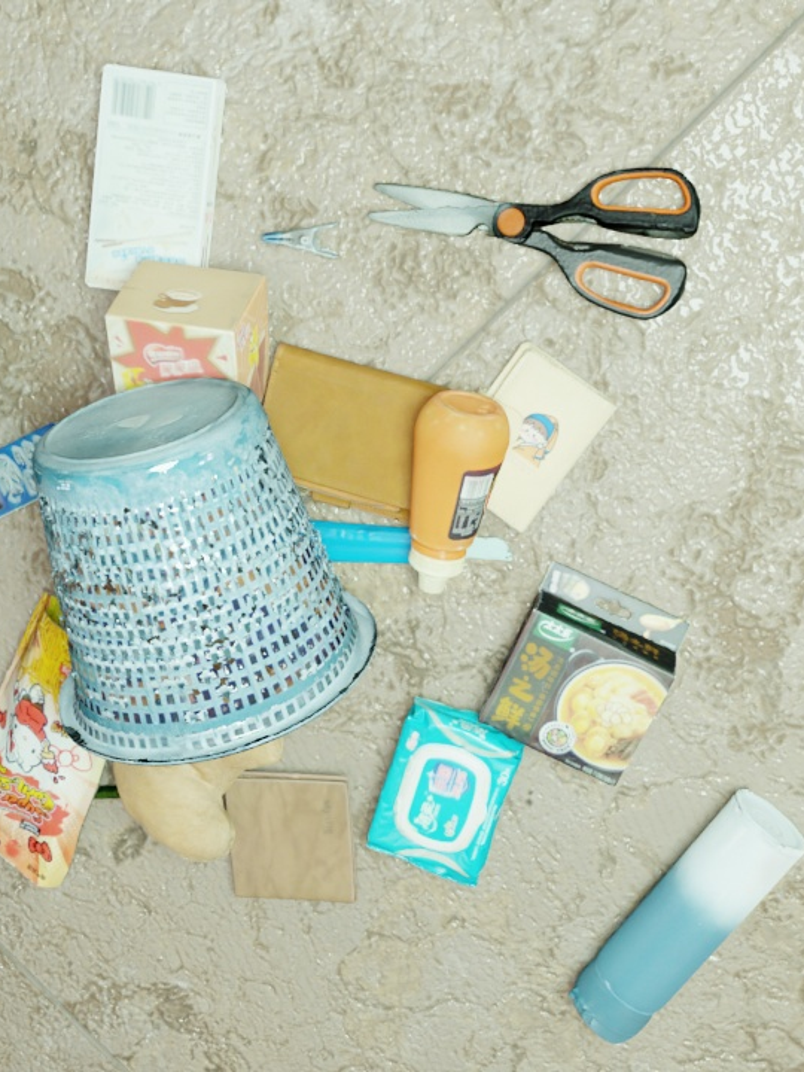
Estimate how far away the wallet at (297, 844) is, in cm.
108.6
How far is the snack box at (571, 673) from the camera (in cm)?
100.2
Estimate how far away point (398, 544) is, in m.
1.01
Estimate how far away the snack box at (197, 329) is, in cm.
96.4
